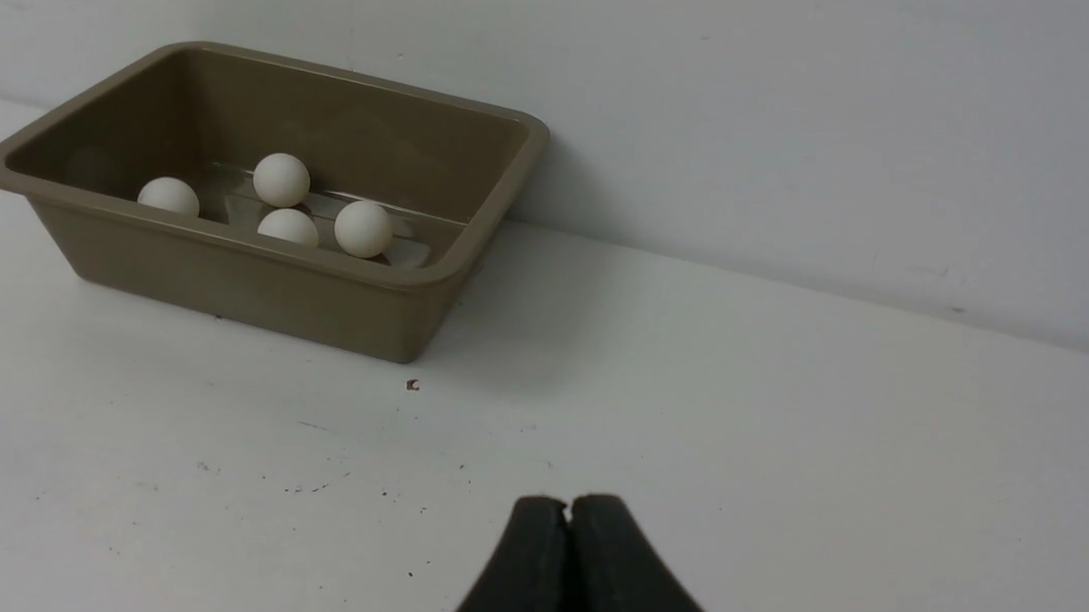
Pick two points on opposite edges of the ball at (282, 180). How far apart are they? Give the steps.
Physical span ≈ 4.0 cm
Endpoints: (252, 180), (310, 180)
Span in pixels = 310 - 252 = 58 px
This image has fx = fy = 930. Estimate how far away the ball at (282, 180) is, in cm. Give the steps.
Distance from the camera = focal length * physical span / span in pixels = 930 * 4.0 / 58 = 64.1 cm
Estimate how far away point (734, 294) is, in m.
0.676
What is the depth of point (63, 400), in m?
0.533
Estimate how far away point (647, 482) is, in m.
0.525
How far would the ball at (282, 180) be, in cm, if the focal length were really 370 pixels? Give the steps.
Distance from the camera = focal length * physical span / span in pixels = 370 * 4.0 / 58 = 25.5 cm
